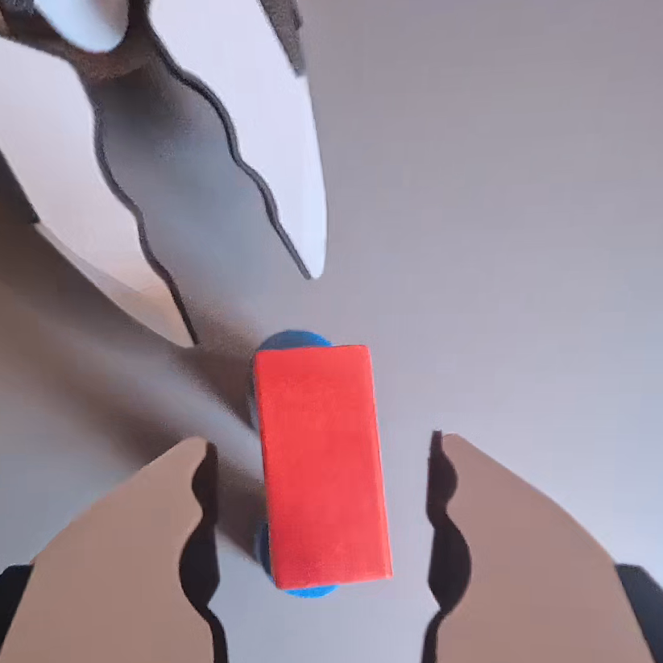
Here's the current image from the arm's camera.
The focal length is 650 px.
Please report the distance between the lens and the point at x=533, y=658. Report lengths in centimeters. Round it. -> I'd estimate 7 cm.
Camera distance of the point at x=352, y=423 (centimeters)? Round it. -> The camera is 16 cm from the point at x=352, y=423.
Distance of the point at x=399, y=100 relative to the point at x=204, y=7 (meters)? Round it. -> Around 0.12 m.
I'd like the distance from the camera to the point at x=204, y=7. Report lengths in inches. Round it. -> Roughly 7 in from the viewpoint.
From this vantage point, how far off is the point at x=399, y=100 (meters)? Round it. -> It's about 0.29 m away.
